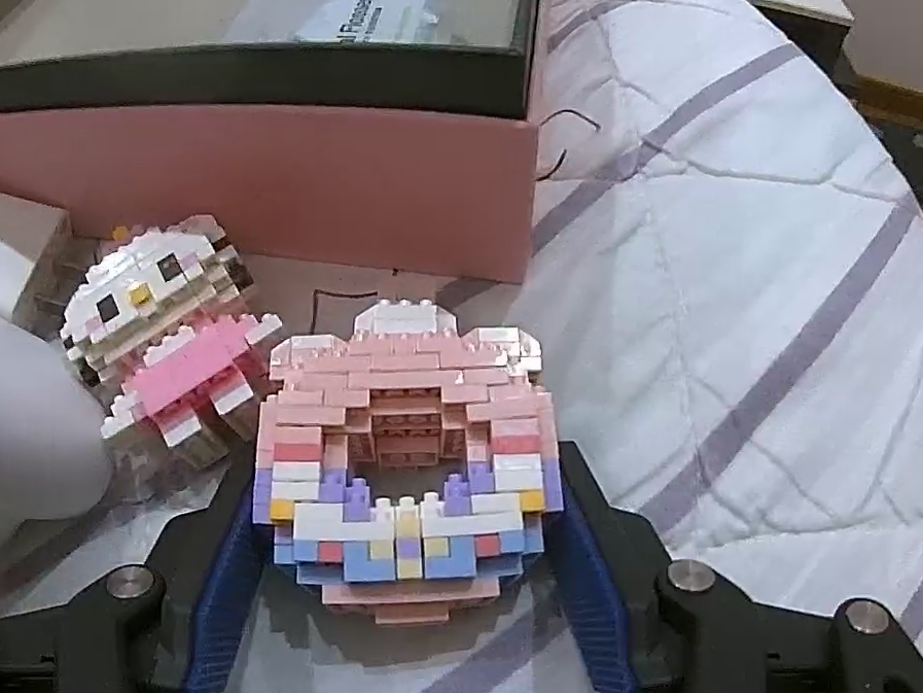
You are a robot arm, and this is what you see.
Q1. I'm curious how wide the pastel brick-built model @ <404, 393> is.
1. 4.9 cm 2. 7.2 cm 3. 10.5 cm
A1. 1

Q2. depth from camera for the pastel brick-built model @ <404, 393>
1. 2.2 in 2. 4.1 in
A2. 2

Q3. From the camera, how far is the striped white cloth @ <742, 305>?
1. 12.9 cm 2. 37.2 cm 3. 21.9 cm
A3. 1

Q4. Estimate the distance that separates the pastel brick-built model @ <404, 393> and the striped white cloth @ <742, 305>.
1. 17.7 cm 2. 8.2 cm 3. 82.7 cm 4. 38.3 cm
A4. 2

